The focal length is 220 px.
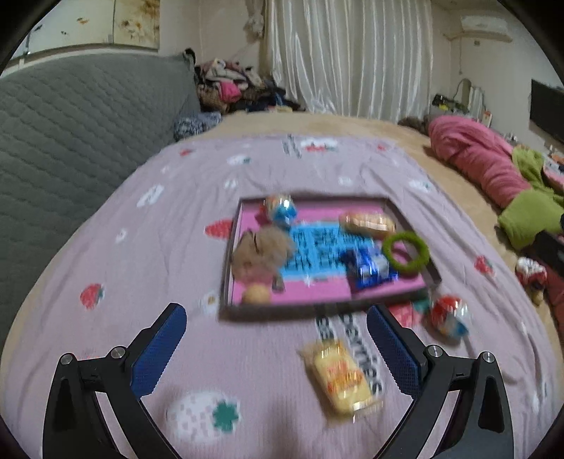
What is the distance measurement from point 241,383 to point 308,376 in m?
0.071

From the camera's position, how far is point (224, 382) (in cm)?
19.0

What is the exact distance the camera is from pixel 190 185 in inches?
19.43

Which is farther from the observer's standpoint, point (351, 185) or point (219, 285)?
point (351, 185)

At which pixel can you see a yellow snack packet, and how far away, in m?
(340,378), 0.173 m

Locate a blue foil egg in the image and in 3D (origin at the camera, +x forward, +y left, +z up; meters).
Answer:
[280,208], at (0.353, -0.003, 0.054)

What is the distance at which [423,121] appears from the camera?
3.874 ft

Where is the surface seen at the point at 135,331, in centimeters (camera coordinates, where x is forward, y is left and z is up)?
(22.1, 18.6, -11.6)

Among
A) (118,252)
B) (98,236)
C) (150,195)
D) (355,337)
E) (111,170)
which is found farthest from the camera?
(111,170)

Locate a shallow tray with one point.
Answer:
[233,244]

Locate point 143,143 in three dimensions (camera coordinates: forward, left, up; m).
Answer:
(0.737, 0.579, 0.421)

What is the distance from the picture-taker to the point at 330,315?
0.855 ft

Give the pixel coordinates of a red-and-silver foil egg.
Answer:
(448, 318)

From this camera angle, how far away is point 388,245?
0.311m

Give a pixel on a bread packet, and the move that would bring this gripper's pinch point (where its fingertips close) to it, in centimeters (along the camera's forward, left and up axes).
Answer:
[368,222], offset (21.8, -15.4, 6.7)

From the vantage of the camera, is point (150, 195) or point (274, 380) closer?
point (274, 380)

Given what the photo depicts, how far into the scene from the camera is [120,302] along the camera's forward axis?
0.249 m

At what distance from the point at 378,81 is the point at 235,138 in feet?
7.669

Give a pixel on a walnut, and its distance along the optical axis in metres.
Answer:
(256, 294), 0.254 metres

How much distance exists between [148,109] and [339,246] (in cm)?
101.9

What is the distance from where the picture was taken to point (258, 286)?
0.862ft

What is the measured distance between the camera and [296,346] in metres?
0.229

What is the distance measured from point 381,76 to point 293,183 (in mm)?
2611
